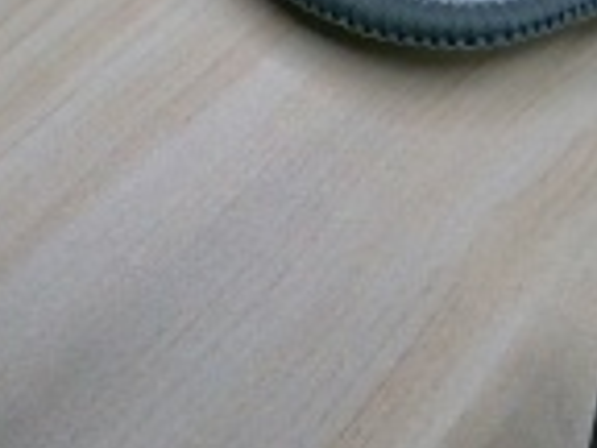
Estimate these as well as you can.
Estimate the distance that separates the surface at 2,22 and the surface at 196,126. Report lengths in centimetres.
4 cm
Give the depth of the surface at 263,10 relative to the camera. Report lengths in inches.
6 in
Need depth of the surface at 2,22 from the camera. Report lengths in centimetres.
14 cm
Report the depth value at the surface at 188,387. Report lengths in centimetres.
11 cm
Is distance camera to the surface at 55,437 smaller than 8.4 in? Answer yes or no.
Yes
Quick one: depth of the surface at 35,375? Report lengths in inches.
4 in
